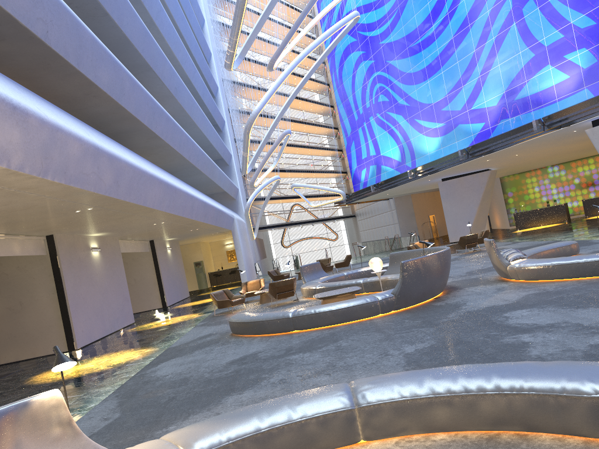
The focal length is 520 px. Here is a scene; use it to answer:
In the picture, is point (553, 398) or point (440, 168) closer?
point (553, 398)

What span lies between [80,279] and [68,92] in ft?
19.3

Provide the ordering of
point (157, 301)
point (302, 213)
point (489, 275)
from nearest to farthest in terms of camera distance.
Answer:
point (489, 275) < point (157, 301) < point (302, 213)

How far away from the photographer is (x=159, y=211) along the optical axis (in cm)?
1501

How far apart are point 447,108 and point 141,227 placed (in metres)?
17.9

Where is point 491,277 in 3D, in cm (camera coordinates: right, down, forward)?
(470, 88, 1269)

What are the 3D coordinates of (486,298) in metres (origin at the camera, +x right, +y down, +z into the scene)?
(3.58, 1.08, 9.94)

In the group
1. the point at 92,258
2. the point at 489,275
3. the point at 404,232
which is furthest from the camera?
the point at 404,232

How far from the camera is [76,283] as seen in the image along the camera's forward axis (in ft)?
52.0

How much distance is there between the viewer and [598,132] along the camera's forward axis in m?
19.7

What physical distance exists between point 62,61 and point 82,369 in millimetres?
6785

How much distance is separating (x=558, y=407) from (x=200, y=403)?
4.28 m

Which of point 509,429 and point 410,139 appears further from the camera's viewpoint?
point 410,139

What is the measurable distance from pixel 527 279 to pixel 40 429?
32.0ft

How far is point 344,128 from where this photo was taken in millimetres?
40663

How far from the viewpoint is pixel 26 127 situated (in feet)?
23.1

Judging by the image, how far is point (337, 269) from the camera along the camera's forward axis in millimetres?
26268

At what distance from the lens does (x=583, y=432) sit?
348cm

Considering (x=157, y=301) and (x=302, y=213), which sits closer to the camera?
(x=157, y=301)

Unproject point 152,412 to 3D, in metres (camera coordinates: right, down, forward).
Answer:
(-1.85, 2.14, 6.50)

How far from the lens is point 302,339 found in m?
9.49

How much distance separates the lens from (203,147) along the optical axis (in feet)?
110

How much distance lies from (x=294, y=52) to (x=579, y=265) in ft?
163
